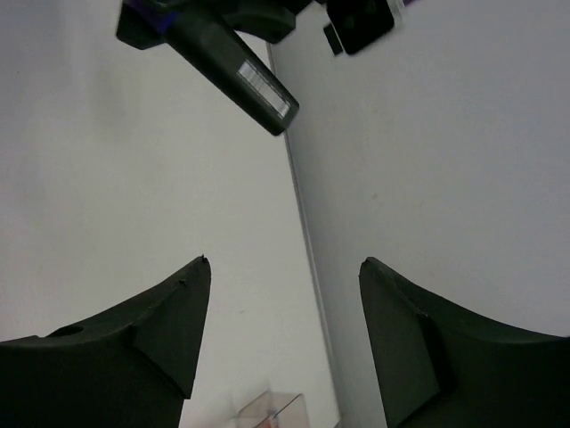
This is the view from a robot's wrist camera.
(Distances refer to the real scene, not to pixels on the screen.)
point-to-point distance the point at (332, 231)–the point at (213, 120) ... 0.347 m
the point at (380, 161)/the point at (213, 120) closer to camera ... the point at (213, 120)
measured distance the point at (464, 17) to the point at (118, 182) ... 0.632 m
